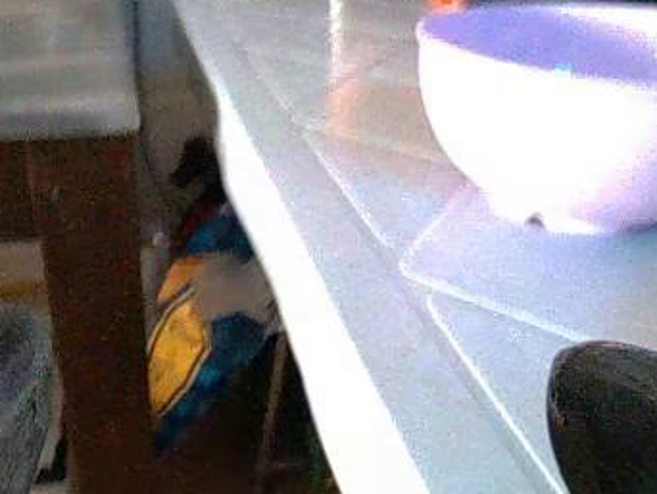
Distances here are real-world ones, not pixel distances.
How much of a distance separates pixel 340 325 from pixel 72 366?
13.42 inches

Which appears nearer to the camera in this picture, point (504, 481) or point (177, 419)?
point (504, 481)

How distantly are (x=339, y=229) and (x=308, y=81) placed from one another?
20.5 cm

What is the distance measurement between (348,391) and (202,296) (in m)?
0.61

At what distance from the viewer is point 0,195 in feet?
1.47

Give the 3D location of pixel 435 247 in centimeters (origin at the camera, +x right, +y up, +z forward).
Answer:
(3.8, 0.0, 28.8)

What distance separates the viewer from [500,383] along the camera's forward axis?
214 millimetres

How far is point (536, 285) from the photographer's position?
0.27 metres

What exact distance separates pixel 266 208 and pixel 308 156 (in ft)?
0.13

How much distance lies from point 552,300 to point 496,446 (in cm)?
7.9

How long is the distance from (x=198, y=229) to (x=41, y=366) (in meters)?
0.80

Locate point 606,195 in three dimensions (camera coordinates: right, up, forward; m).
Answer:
(0.098, 0.018, 0.289)

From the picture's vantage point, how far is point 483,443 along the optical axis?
191 mm

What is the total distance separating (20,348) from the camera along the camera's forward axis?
3.40 inches

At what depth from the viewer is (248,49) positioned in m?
0.55

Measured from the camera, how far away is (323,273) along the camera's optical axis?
26.6 cm

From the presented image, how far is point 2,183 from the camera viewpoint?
44.4 centimetres

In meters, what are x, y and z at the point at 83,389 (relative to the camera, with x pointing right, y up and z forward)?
(-0.172, -0.100, 0.532)

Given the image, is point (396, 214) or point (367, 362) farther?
point (396, 214)

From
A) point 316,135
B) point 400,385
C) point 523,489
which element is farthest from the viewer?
point 316,135

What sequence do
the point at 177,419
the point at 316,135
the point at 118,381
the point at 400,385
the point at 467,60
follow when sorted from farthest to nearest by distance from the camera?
the point at 177,419, the point at 118,381, the point at 316,135, the point at 467,60, the point at 400,385

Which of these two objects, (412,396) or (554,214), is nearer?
(412,396)

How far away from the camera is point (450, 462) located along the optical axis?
184 millimetres
